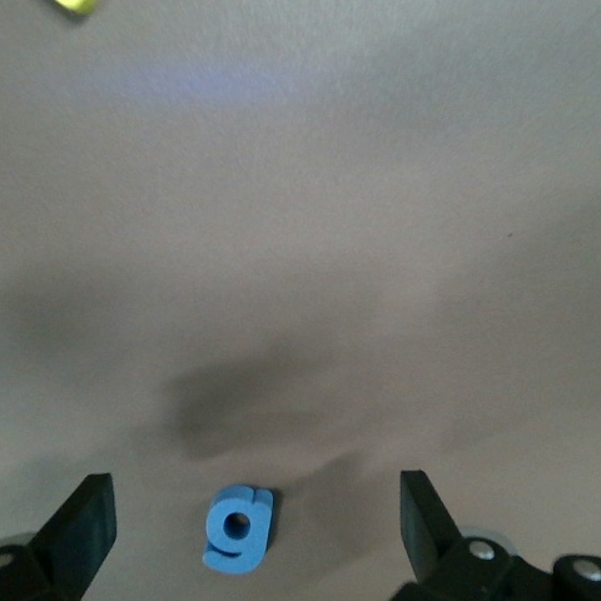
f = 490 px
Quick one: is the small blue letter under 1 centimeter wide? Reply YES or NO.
NO

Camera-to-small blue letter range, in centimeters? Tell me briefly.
Around 18.3 centimeters.

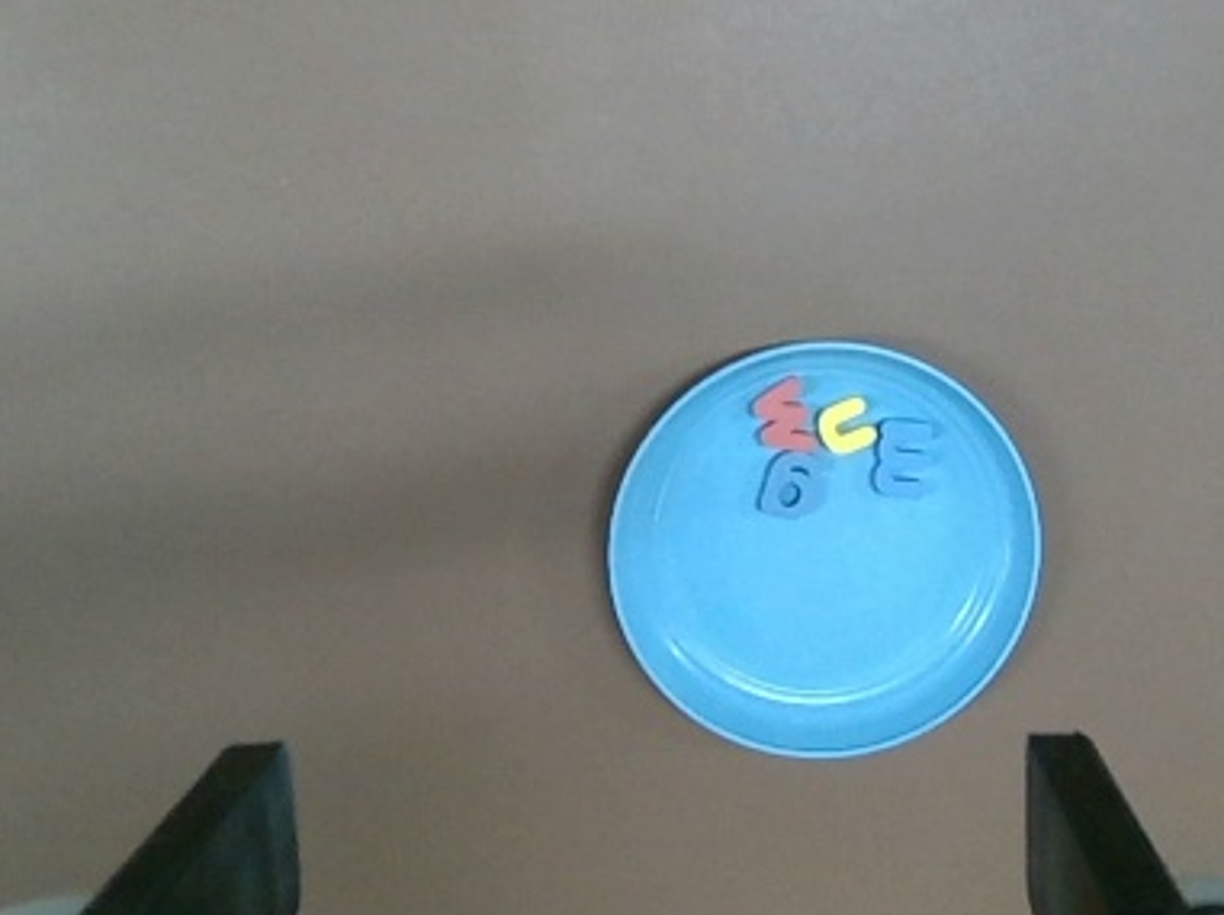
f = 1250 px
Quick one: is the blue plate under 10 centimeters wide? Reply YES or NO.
NO

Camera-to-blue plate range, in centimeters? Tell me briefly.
Around 58.4 centimeters.

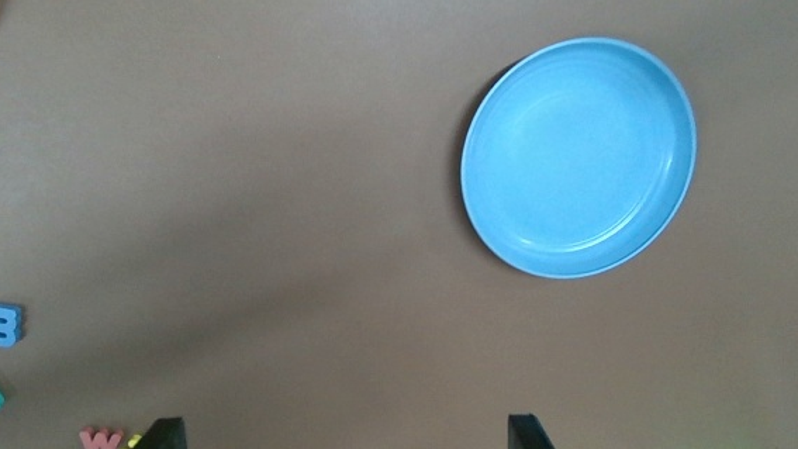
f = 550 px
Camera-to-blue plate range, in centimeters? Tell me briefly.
Around 45.9 centimeters.

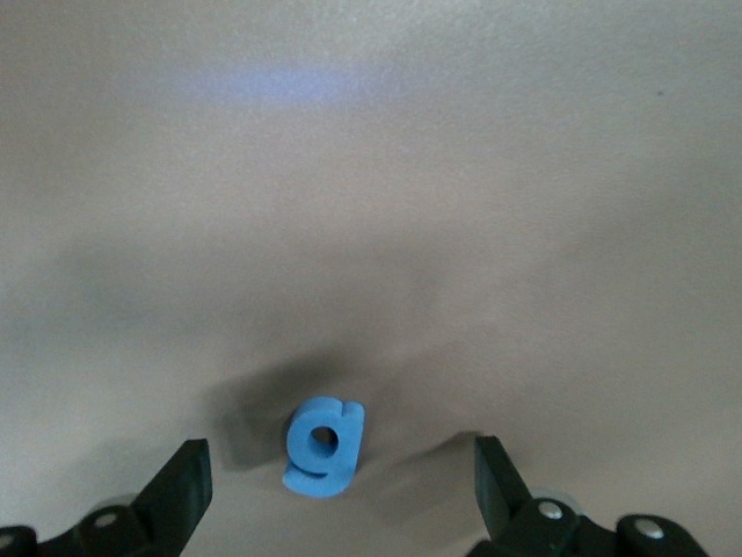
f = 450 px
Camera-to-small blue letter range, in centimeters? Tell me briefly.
Around 14.4 centimeters.

